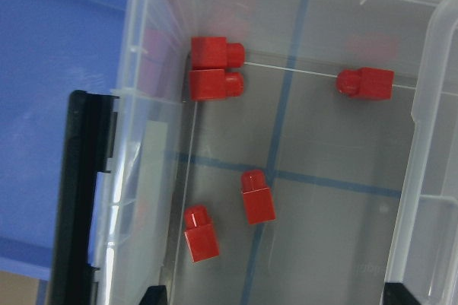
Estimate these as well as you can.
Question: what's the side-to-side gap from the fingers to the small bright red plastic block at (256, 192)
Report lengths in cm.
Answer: Left by 0.3 cm.

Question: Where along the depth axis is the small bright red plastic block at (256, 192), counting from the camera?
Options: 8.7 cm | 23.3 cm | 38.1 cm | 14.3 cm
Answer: 38.1 cm

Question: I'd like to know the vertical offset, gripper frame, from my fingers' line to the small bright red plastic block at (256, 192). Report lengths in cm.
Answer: Up by 0.3 cm.

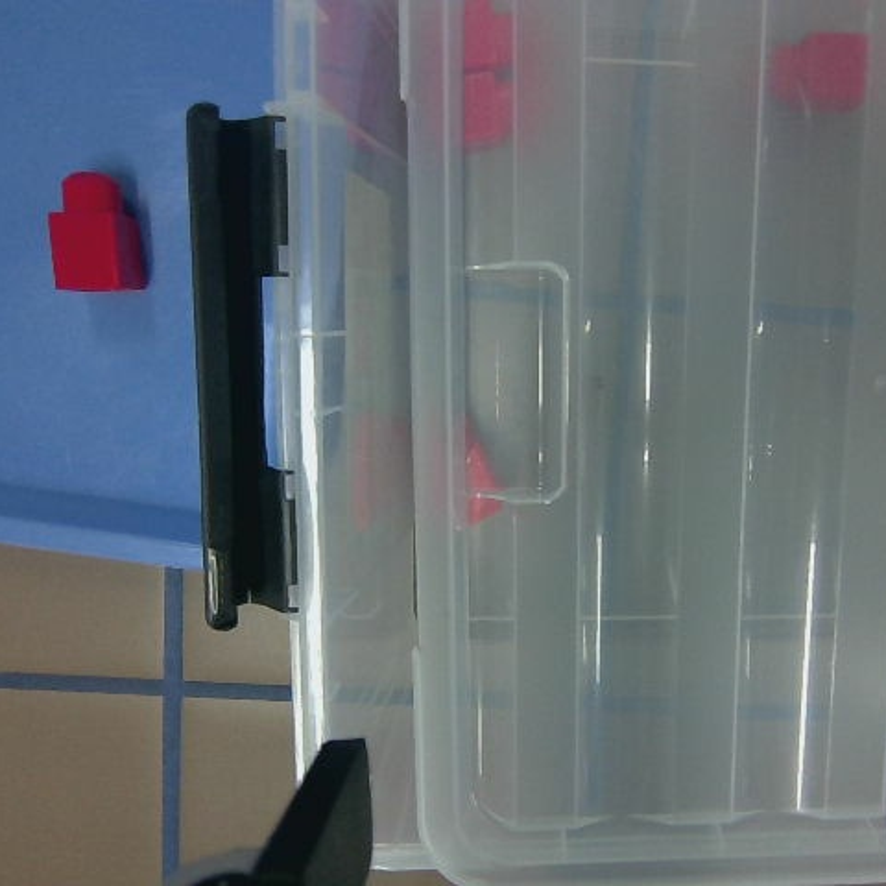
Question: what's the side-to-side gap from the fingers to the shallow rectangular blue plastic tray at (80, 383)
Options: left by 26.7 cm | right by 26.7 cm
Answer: left by 26.7 cm

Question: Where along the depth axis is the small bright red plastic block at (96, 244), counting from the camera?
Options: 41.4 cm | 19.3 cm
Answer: 41.4 cm

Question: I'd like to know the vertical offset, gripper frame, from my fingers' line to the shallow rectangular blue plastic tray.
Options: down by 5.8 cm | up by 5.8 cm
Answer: up by 5.8 cm

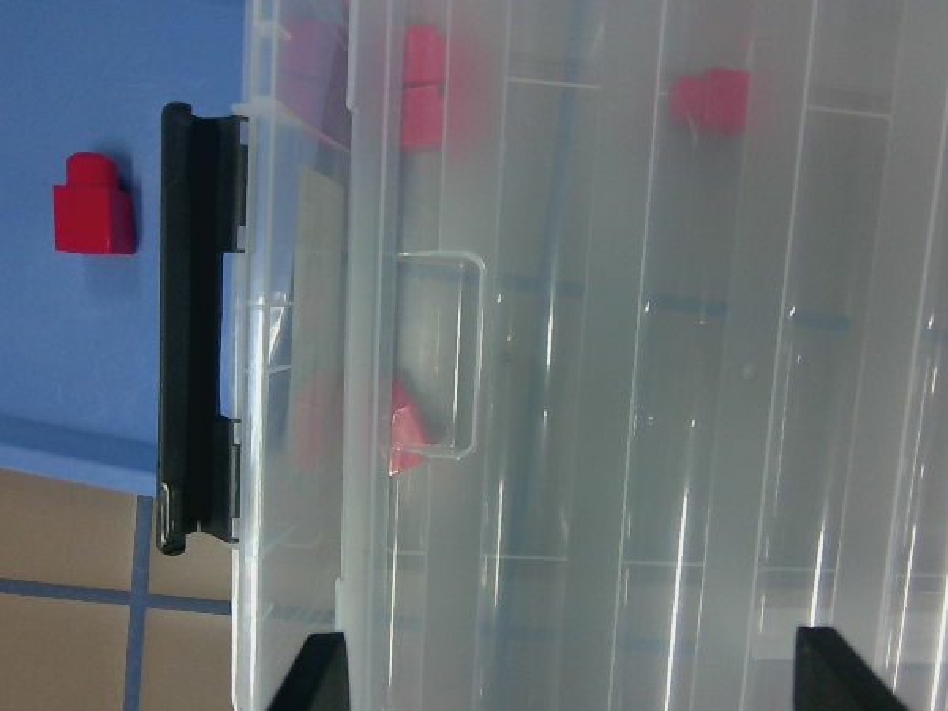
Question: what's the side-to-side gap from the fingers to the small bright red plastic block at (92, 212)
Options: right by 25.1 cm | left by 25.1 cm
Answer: left by 25.1 cm

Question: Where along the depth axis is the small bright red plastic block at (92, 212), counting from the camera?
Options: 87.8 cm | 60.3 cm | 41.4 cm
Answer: 41.4 cm

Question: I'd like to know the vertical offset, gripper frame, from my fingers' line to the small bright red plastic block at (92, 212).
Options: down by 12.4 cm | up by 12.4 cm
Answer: up by 12.4 cm

